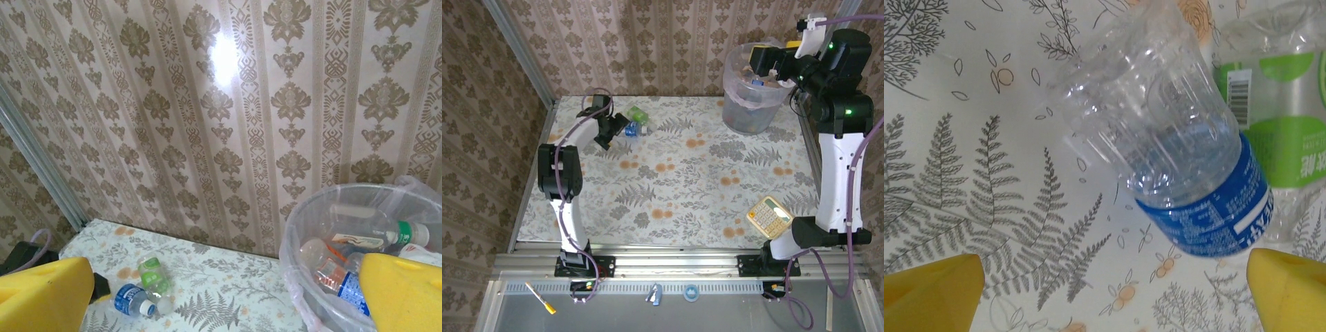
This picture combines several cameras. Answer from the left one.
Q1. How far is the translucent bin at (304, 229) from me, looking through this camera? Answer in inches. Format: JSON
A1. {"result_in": 17.9}

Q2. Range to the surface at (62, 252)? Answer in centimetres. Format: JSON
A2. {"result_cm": 86.4}

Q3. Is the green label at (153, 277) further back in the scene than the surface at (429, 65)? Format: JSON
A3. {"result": true}

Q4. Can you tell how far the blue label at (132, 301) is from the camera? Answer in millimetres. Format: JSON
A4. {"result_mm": 617}

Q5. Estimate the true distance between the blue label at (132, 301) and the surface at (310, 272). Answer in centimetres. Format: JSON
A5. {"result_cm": 43.2}

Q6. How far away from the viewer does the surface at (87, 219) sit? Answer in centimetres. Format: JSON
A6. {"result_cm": 100.5}

